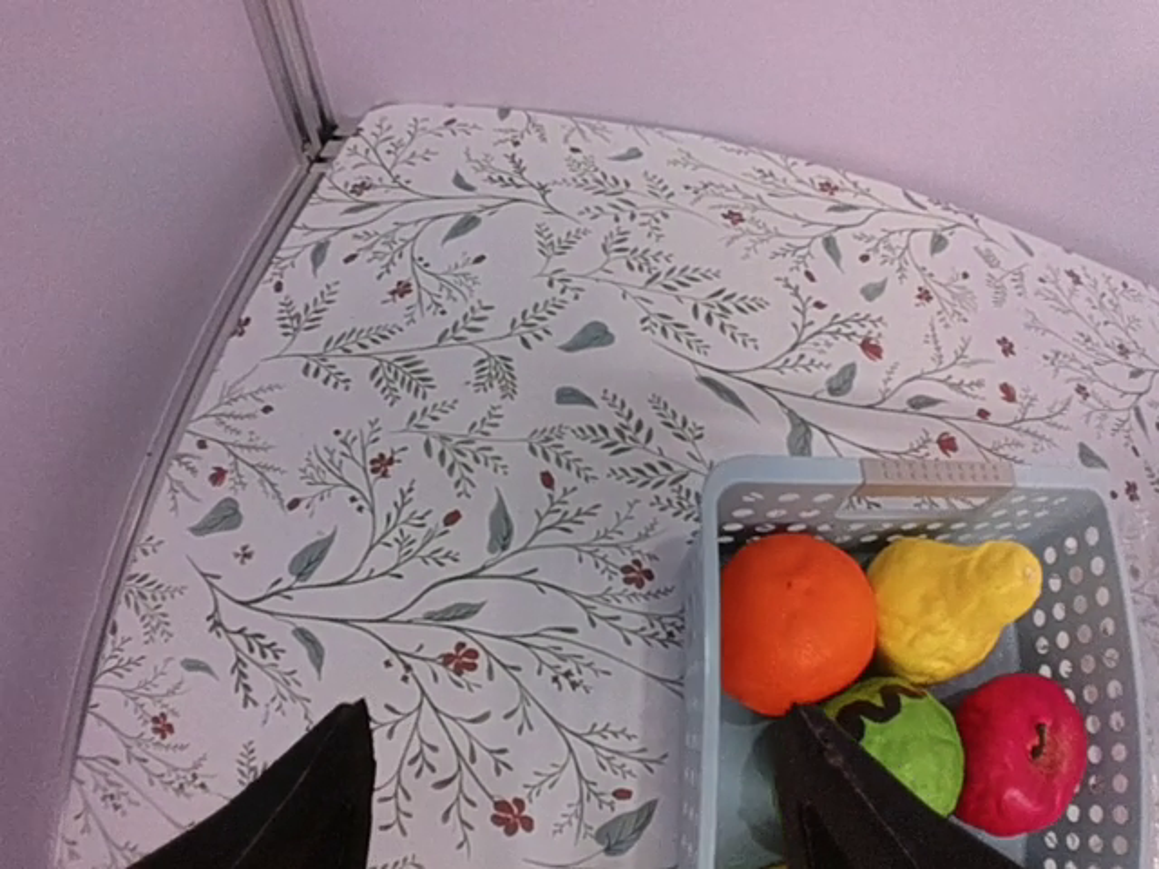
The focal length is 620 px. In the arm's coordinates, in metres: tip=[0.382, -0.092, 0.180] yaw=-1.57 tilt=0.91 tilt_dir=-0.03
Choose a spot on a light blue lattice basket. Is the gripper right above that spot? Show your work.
Light blue lattice basket: at (1076, 638)
Where the gripper would land: (559, 725)
Error right in the image ~ 0.249 m
Error up in the image ~ 0.012 m
Image right, in the arm's axes = (cos(yaw), sin(yaw)) = (cos(-1.57), sin(-1.57)) = (0.001, -1.000)
Image up, in the arm's axes = (-sin(yaw), cos(yaw)) = (1.000, 0.001)
Move = error right * image right + error up * image up = 0.249 * (0.001, -1.000) + 0.012 * (1.000, 0.001) = (0.012, -0.249) m
Goal = tip + move = (0.382, -0.092) + (0.012, -0.249) = (0.394, -0.341) m
Length of the move = sqrt(0.012**2 + (-0.249)**2) = 0.249 m
Lined up (within 0.02 m)? 0.249 >= 0.02, so no
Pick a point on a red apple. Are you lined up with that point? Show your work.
Red apple: at (1020, 725)
Where the gripper would land: (559, 725)
Error right in the image ~ 0.189 m
Error up in the image ~ -0.020 m
Image right, in the arm's axes = (cos(yaw), sin(yaw)) = (cos(-1.57), sin(-1.57)) = (0.001, -1.000)
Image up, in the arm's axes = (-sin(yaw), cos(yaw)) = (1.000, 0.001)
Move = error right * image right + error up * image up = 0.189 * (0.001, -1.000) + (-0.020) * (1.000, 0.001) = (-0.020, -0.189) m
Goal = tip + move = (0.382, -0.092) + (-0.020, -0.189) = (0.362, -0.281) m
Length of the move = sqrt((-0.020)**2 + (-0.189)**2) = 0.190 m
Lined up (within 0.02 m)? 0.190 >= 0.02, so no
